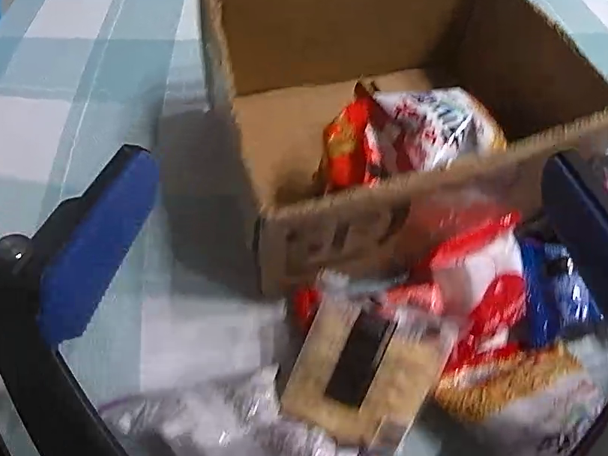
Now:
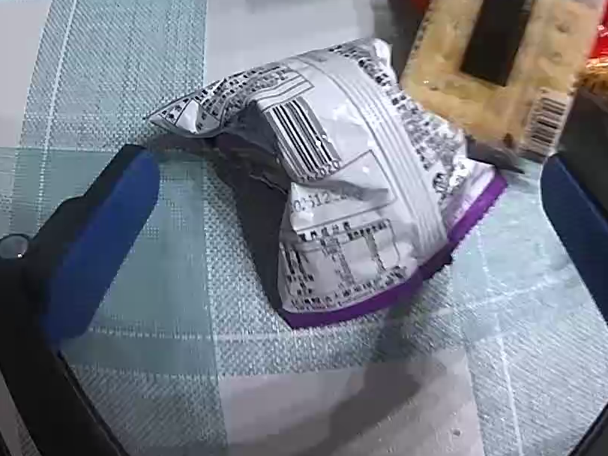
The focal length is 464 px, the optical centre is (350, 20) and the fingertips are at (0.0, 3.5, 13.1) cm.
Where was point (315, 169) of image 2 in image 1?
out of view
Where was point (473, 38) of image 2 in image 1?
[333, 377]
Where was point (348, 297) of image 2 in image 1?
out of view
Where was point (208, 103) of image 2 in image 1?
[135, 420]
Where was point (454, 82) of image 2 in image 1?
[320, 403]
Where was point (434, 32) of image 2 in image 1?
[305, 369]
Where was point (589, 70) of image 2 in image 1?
[439, 391]
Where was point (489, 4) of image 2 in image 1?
[345, 356]
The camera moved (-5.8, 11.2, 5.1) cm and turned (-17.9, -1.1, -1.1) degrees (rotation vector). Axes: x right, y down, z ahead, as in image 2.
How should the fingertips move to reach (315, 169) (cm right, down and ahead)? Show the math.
In image 1: out of view, so can't triangulate
Depth by eye ≈ 13.7 cm
Right of the camera ≈ -1.1 cm
Down from the camera ≈ 4.6 cm
Offset = (right, down, depth) - fingertips = (-1.1, 4.6, 13.7) - (0.0, 3.5, 13.1) = (-1.1, 1.1, 0.6) cm
If I closed now, would that point be between the fingertips? maybe
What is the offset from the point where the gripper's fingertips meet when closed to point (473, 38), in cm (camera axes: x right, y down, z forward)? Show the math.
In image 1: (333, 377)
Lens distortion: too large to triangulate
Depth by eye ≈ 18.6 cm
Right of the camera ≈ 5.1 cm
Down from the camera ≈ 0.7 cm
Offset = (right, down, depth) - fingertips = (5.1, 0.7, 18.6) - (0.0, 3.5, 13.1) = (5.1, -2.8, 5.5) cm
If I closed now, would that point be between the fingertips? no
